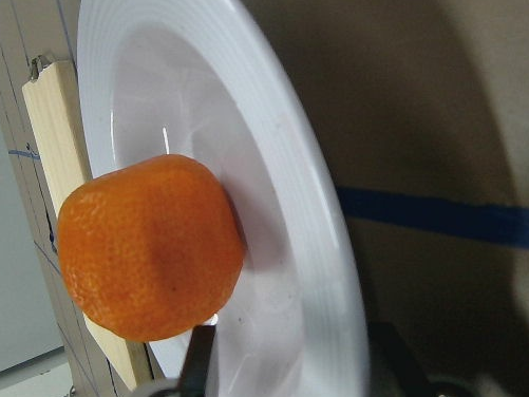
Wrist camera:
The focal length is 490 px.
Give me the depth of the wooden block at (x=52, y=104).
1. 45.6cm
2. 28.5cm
1
